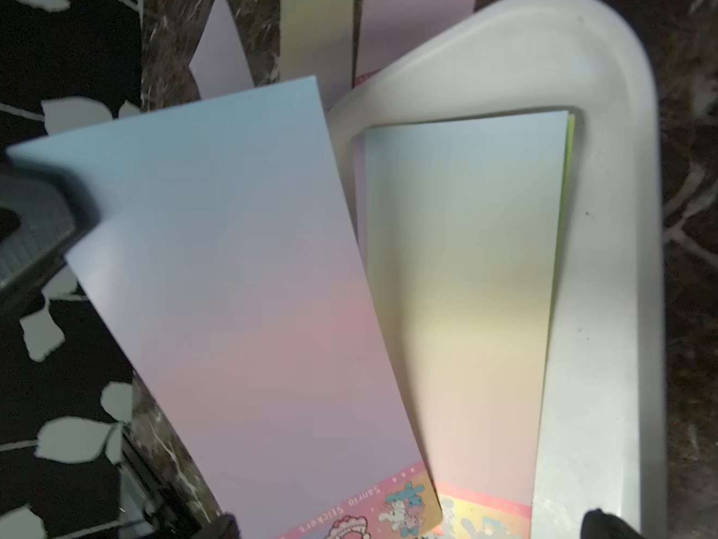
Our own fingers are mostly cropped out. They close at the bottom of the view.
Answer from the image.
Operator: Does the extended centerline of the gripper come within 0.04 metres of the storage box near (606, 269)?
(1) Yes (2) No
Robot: (2)
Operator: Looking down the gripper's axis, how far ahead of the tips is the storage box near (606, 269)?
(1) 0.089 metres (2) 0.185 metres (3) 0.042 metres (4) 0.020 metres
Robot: (1)
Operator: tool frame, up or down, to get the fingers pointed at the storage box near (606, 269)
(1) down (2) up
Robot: (2)
